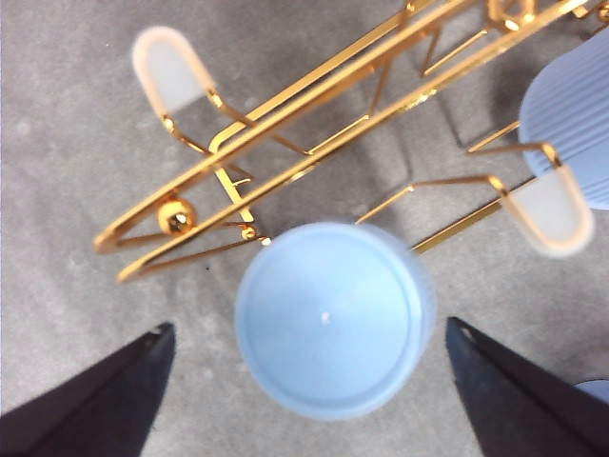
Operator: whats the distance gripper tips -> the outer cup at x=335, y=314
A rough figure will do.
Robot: Close to 1 centimeter.
